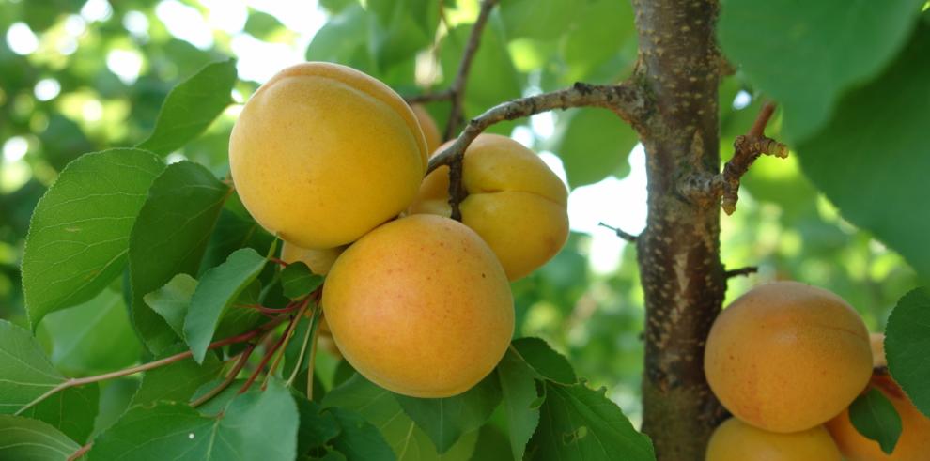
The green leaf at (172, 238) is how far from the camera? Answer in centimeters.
29.9 cm
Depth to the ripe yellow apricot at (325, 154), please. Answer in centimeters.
27.2 cm
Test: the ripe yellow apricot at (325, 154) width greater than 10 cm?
No
